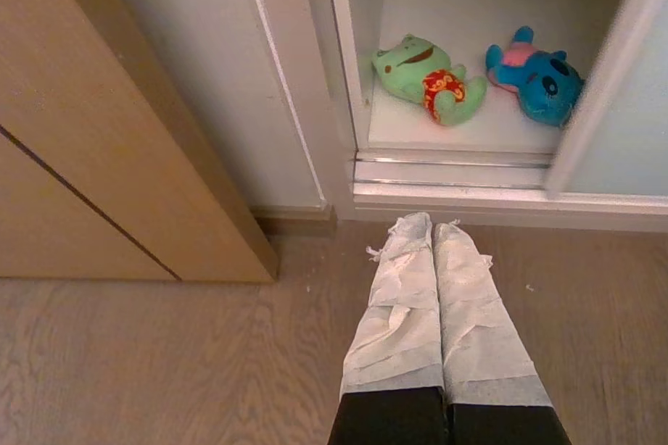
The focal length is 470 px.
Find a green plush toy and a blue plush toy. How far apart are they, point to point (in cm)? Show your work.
Green plush toy: at (422, 81), depth ≈ 75.4 cm
Blue plush toy: at (529, 70), depth ≈ 73.6 cm
Difference in the image plane ≈ 16.6 cm
Depth difference = 75.4 − 73.6 = 1.8 cm
Distance = √(difference in the image plane² + depth difference²) = √(16.6² + 1.8²) = 16.7 cm
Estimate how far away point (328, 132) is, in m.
0.61
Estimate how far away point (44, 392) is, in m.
0.73
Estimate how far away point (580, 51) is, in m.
0.85
